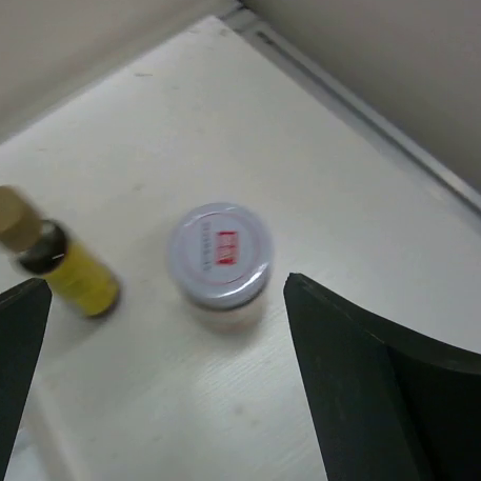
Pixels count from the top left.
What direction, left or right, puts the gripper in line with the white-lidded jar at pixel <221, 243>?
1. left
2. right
2
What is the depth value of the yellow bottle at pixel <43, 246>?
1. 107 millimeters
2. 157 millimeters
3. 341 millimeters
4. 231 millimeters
4
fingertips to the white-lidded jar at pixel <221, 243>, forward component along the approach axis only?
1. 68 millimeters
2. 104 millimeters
1
